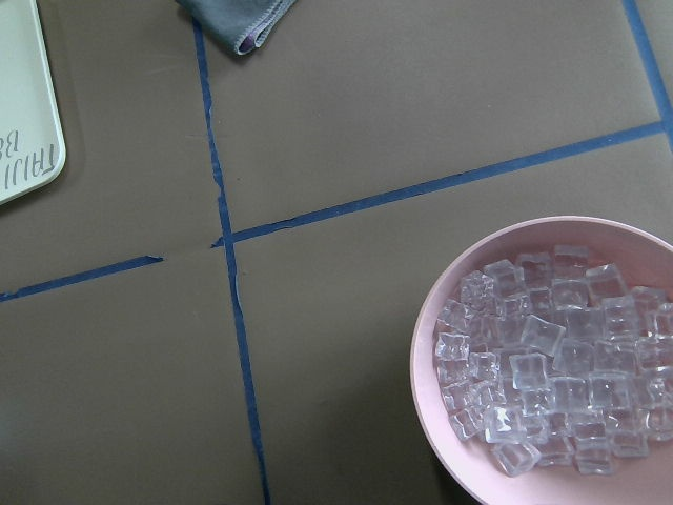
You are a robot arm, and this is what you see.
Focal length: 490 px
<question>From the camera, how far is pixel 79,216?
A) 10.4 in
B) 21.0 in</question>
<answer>B)</answer>
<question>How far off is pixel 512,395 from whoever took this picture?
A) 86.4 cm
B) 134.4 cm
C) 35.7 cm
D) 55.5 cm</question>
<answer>C)</answer>
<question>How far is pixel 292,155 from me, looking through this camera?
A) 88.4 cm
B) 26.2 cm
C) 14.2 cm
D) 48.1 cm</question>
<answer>D)</answer>
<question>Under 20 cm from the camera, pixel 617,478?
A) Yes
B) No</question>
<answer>B)</answer>
